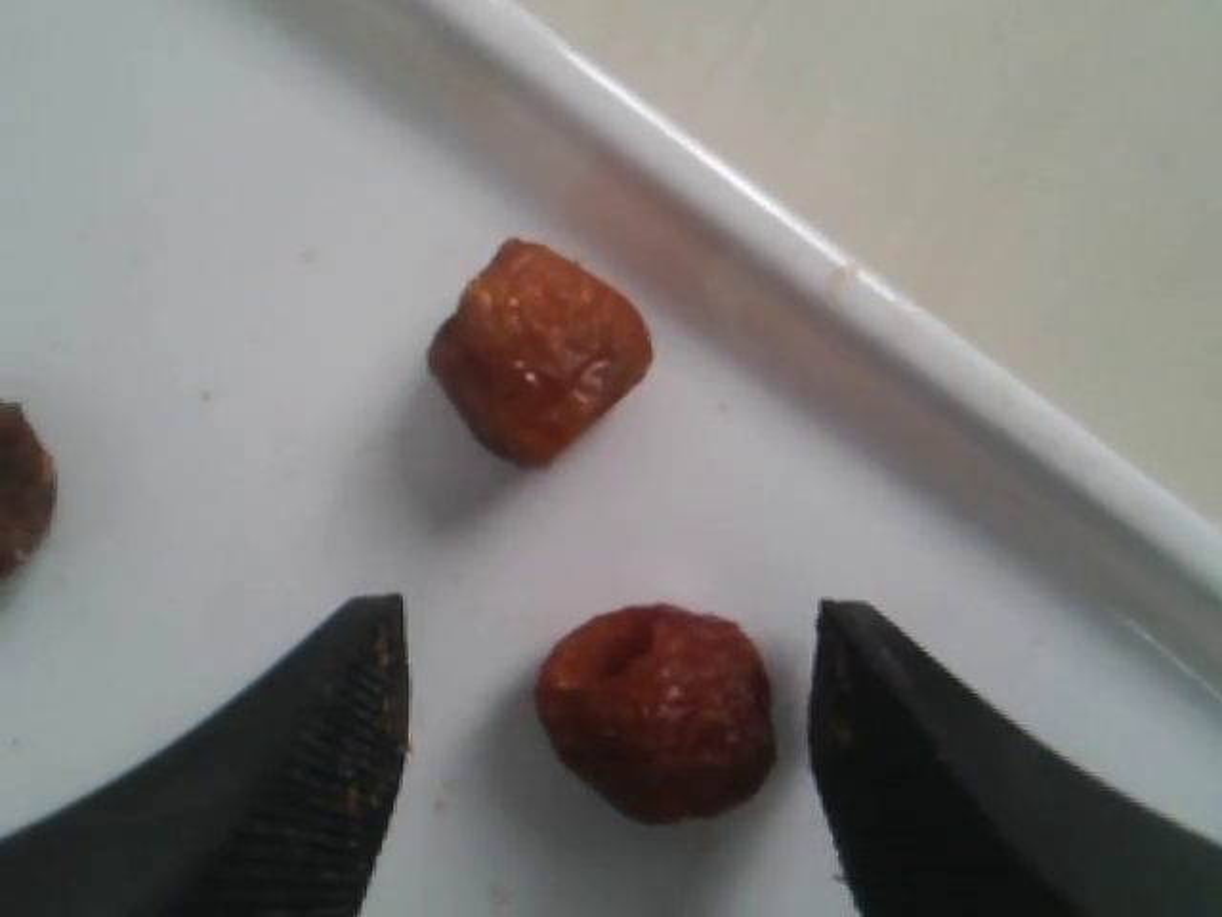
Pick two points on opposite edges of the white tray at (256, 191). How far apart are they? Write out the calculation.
Actual size ≈ 13.9 cm
Edge pixels: (60, 458), (1117, 458)
Size in the image = 1117 − 60 = 1057 px
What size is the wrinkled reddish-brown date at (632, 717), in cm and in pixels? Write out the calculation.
Actual size ≈ 2.8 cm
Edge pixels: (546, 730), (770, 697)
Size in the image = √((770 − 546)² + (730 − 697)²) = 226 px
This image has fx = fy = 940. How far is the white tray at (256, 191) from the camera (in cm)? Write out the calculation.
Distance from the camera = focal length × actual size / size in the image = 940 × 13.9 / 1057 = 12.4 cm
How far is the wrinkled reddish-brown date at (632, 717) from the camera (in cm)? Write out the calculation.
Distance from the camera = focal length × actual size / size in the image = 940 × 2.8 / 226 = 11.6 cm
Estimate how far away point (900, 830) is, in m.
0.090
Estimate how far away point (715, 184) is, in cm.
12.1
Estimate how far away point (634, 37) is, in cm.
11.9
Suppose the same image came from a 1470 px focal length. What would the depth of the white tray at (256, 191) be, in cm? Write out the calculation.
Distance from the camera = focal length × actual size / size in the image = 1470 × 13.9 / 1057 = 19.3 cm
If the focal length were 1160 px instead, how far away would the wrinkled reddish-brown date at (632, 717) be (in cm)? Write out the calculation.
Distance from the camera = focal length × actual size / size in the image = 1160 × 2.8 / 226 = 14.4 cm
